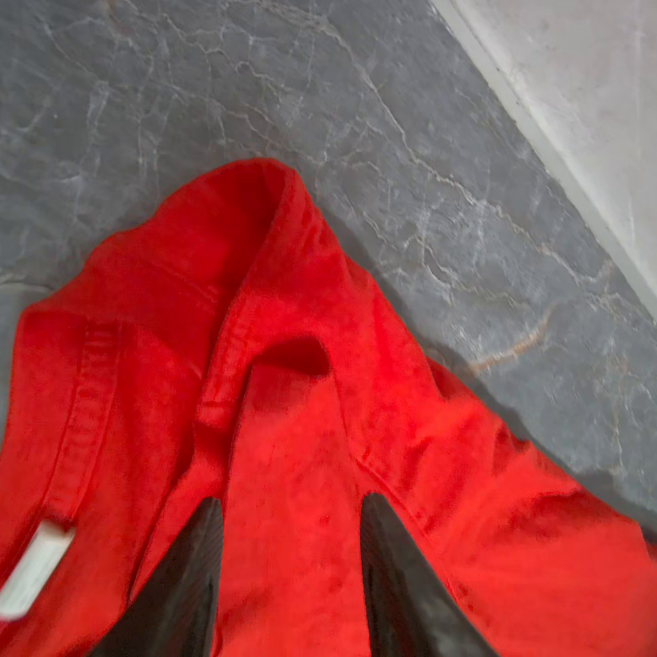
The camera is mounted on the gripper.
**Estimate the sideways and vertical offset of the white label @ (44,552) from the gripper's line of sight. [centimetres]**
Left by 7.6 centimeters, down by 2.7 centimeters

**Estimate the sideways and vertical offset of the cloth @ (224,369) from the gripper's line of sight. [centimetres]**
Left by 2.2 centimeters, up by 1.4 centimeters

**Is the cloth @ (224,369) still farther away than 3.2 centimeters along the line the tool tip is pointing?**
Yep

